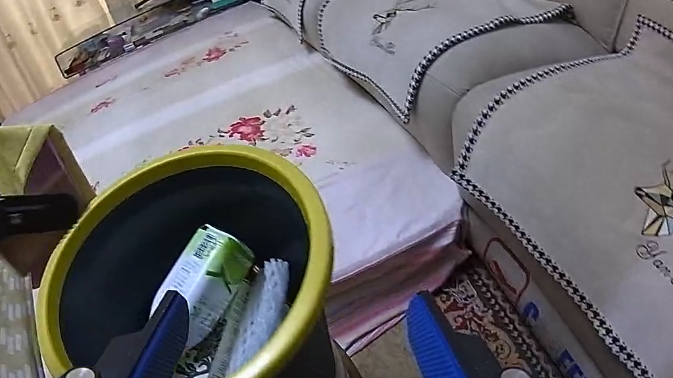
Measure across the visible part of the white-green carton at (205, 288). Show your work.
Real size ~ 6.0 cm
Edge pixels: (173, 267), (229, 304)
Size in pixels = sqrt((229 - 173)**2 + (304 - 267)**2) = 67 px
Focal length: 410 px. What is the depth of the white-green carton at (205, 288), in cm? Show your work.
Depth = focal length * real size / size in pixels = 410 * 6.0 / 67 = 36.7 cm
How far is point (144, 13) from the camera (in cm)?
219.2
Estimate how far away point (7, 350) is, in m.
0.223
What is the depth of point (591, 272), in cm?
44.2
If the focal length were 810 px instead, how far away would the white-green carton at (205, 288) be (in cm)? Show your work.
Depth = focal length * real size / size in pixels = 810 * 6.0 / 67 = 72.5 cm
